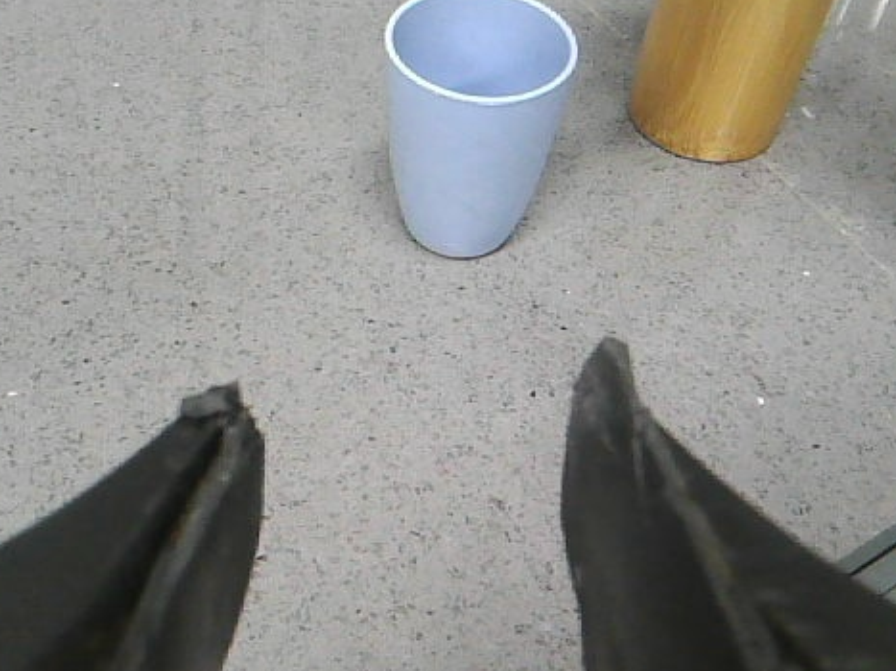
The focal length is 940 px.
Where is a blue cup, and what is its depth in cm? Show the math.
Position in the image: (480, 56)
Endpoints: (390, 122), (561, 122)
Size in the image = 561 − 390 = 171 px
Actual size ≈ 7.0 cm
Distance from the camera = focal length × actual size ÷ size in the image = 940 × 7.0 ÷ 171 = 38.5 cm
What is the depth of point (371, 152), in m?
0.488
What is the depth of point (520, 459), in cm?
37.1
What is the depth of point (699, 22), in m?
0.453
